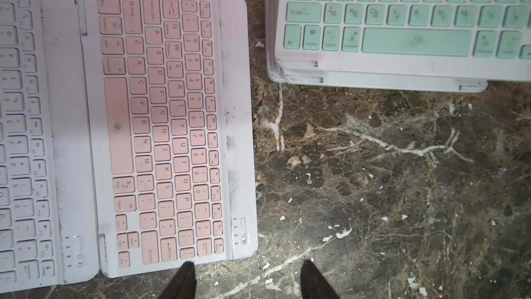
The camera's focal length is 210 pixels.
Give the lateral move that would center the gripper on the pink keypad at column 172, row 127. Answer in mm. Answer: 73 millimeters left, roughly.
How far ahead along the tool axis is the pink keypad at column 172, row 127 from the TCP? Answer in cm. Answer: 13.4 centimeters along the approach axis.
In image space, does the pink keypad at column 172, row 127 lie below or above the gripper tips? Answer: In the camera image, the pink keypad at column 172, row 127 is above the gripper tips.
